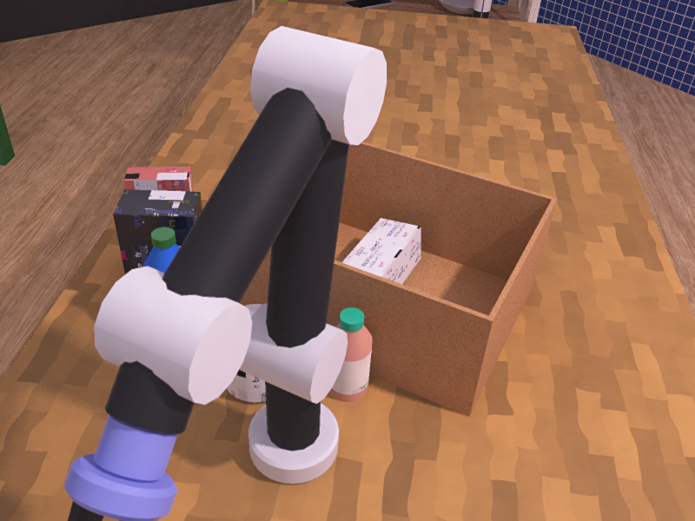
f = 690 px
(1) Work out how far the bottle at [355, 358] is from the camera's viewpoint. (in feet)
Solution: 2.8 ft
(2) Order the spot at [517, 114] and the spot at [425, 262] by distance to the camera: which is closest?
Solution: the spot at [425, 262]
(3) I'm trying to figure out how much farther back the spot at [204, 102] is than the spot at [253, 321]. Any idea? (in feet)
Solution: 2.8 ft
